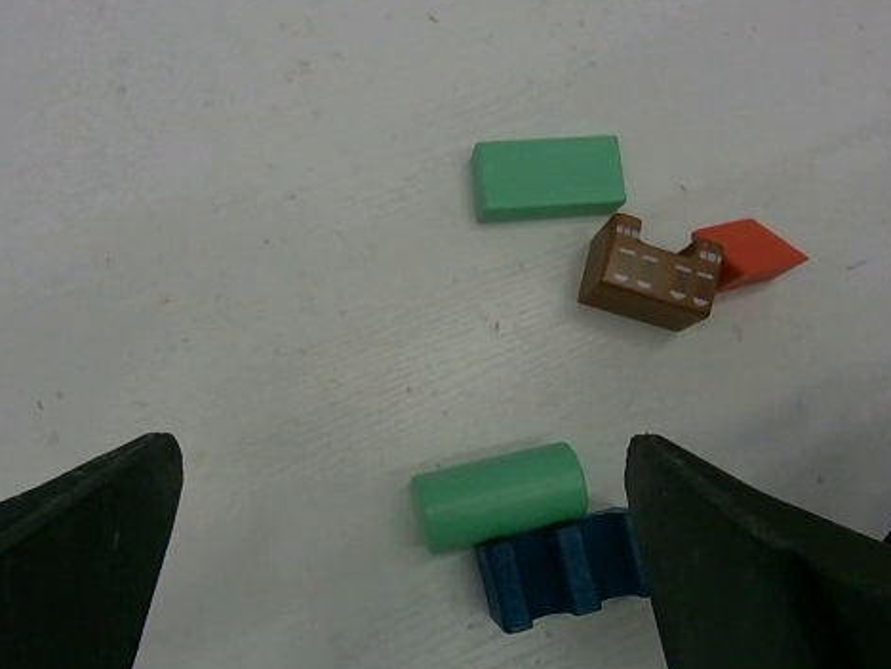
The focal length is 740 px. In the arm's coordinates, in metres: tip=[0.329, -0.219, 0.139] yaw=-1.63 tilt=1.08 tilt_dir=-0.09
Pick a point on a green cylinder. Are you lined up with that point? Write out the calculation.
Green cylinder: at (476, 502)
Spot straight below the gripper: (388, 515)
Gap right in the image ≈ 0.031 m
Gap up in the image ≈ 0.004 m
Image right, in the arm's axes = (cos(yaw), sin(yaw)) = (cos(-1.63), sin(-1.63)) = (-0.059, -0.998)
Image up, in the arm's axes = (-sin(yaw), cos(yaw)) = (0.998, -0.059)
Move = gap right · image right + gap up · image up = 0.031 · (-0.059, -0.998) + 0.004 · (0.998, -0.059) = (0.002, -0.031) m
Goal = tip + move = (0.329, -0.219) + (0.002, -0.031) = (0.331, -0.250) m
Distance to move = √(0.002² + (-0.031)²) = 0.031 m
Lined up (within 0.02 m)? 0.031 ≥ 0.02, so no
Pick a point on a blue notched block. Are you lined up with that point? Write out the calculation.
Blue notched block: at (566, 567)
Spot straight below the gripper: (388, 515)
Gap right in the image ≈ 0.061 m
Gap up in the image ≈ -0.017 m
Image right, in the arm's axes = (cos(yaw), sin(yaw)) = (cos(-1.63), sin(-1.63)) = (-0.059, -0.998)
Image up, in the arm's axes = (-sin(yaw), cos(yaw)) = (0.998, -0.059)
Move = gap right · image right + gap up · image up = 0.061 · (-0.059, -0.998) + (-0.017) · (0.998, -0.059) = (-0.021, -0.060) m
Goal = tip + move = (0.329, -0.219) + (-0.021, -0.060) = (0.308, -0.279) m
Distance to move = √((-0.021)² + (-0.060)²) = 0.064 m
Lined up (within 0.02 m)? 0.064 ≥ 0.02, so no
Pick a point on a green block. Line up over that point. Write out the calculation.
Green block: at (532, 178)
Spot straight below the gripper: (388, 515)
Gap right in the image ≈ 0.054 m
Gap up in the image ≈ 0.131 m
Image right, in the arm's axes = (cos(yaw), sin(yaw)) = (cos(-1.63), sin(-1.63)) = (-0.059, -0.998)
Image up, in the arm's axes = (-sin(yaw), cos(yaw)) = (0.998, -0.059)
Move = gap right · image right + gap up · image up = 0.054 · (-0.059, -0.998) + 0.131 · (0.998, -0.059) = (0.128, -0.062) m
Goal = tip + move = (0.329, -0.219) + (0.128, -0.062) = (0.457, -0.281) m
Distance to move = √(0.128² + (-0.062)²) = 0.142 m
Lined up to begin with (within 0.02 m)? 0.142 ≥ 0.02, so no
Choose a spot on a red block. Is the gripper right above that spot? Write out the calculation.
Red block: at (760, 254)
Spot straight below the gripper: (388, 515)
Gap right in the image ≈ 0.145 m
Gap up in the image ≈ 0.102 m
Image right, in the arm's axes = (cos(yaw), sin(yaw)) = (cos(-1.63), sin(-1.63)) = (-0.059, -0.998)
Image up, in the arm's axes = (-sin(yaw), cos(yaw)) = (0.998, -0.059)
Move = gap right · image right + gap up · image up = 0.145 · (-0.059, -0.998) + 0.102 · (0.998, -0.059) = (0.093, -0.151) m
Goal = tip + move = (0.329, -0.219) + (0.093, -0.151) = (0.422, -0.370) m
Distance to move = √(0.093² + (-0.151)²) = 0.177 m
Lined up (within 0.02 m)? 0.177 ≥ 0.02, so no
